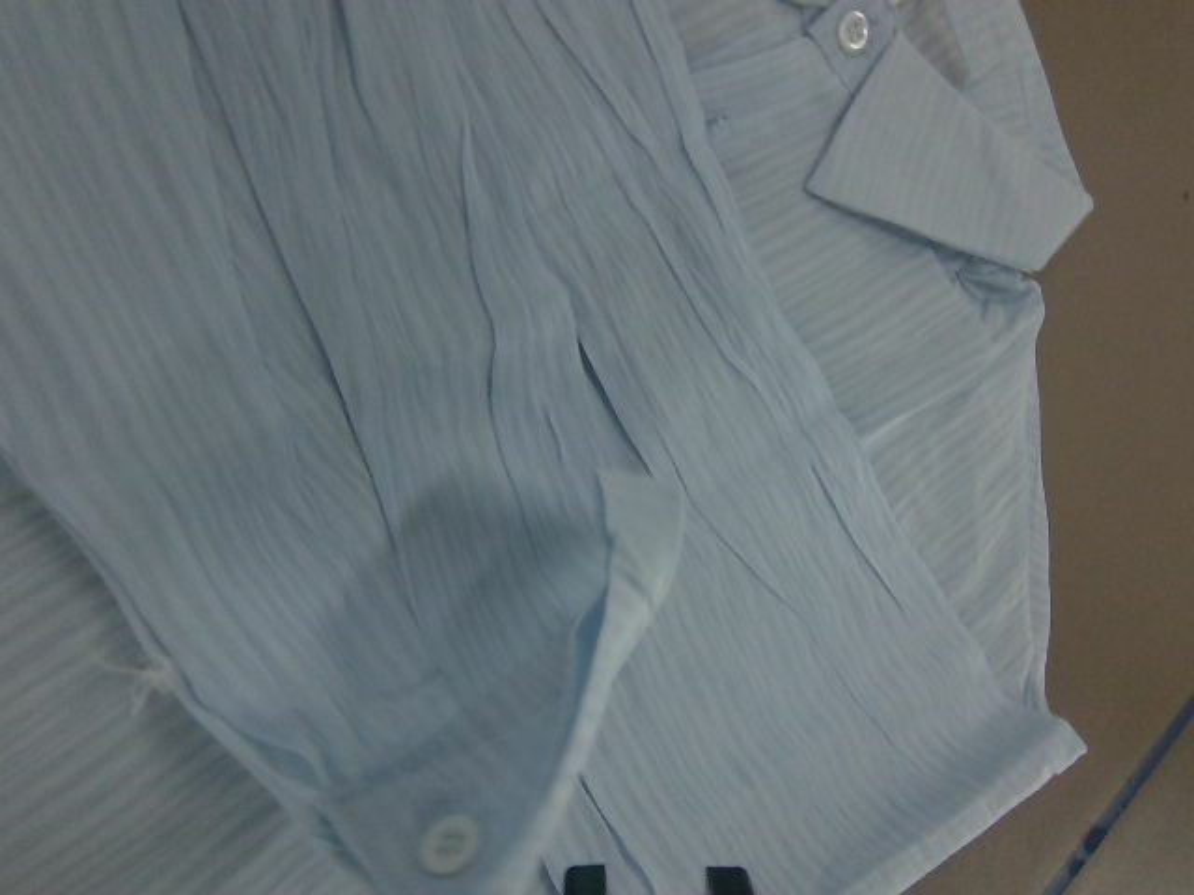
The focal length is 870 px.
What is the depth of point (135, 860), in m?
0.189
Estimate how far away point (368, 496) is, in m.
0.207
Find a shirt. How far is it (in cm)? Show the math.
Location: (694, 383)
Endpoints: (140, 636), (773, 278)
Size in the image = √((773 − 140)² + (636 − 278)²) = 727 px
True size ≈ 19.4 cm
Distance from the camera = focal length × true size / size in the image = 870 × 19.4 / 727 = 23.2 cm
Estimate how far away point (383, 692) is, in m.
0.211
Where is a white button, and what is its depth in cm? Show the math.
Location: (450, 843)
Endpoints: (420, 845), (478, 845)
Size in the image = 478 − 420 = 58 px
True size ≈ 1.4 cm
Distance from the camera = focal length × true size / size in the image = 870 × 1.4 / 58 = 21.0 cm
